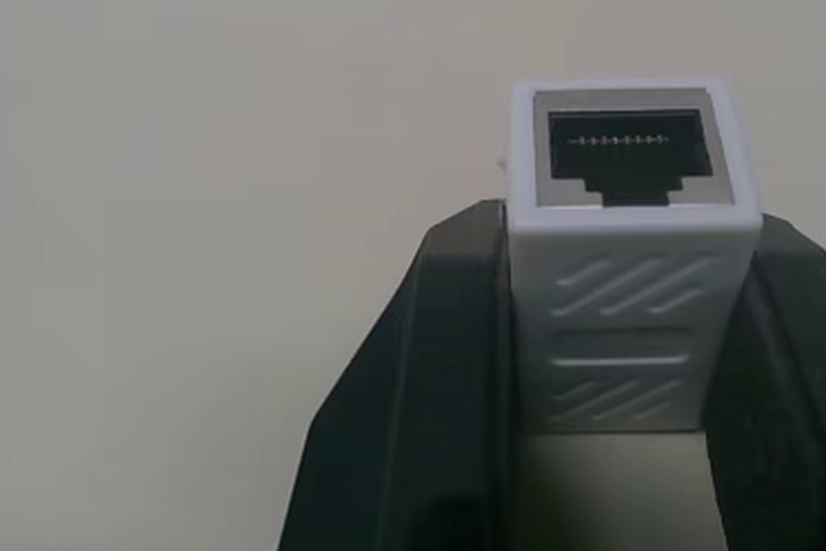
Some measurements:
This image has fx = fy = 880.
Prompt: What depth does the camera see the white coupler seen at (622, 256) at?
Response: 7.3 centimeters

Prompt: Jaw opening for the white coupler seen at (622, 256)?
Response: 2.0 centimeters

